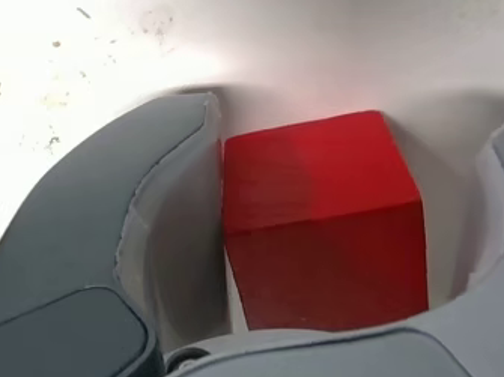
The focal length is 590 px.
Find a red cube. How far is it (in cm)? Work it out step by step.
Pixel: (324, 205)
Opposite edges: (226, 245), (421, 208)
Size in pixels = √((421 − 226)² + (245 − 208)²) = 198 px
Real size ≈ 3.9 cm
Depth = focal length × real size ÷ size in pixels = 590 × 3.9 ÷ 198 = 11.6 cm
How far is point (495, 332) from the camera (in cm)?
6.0
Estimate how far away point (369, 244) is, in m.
0.12
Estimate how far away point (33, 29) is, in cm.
13.8
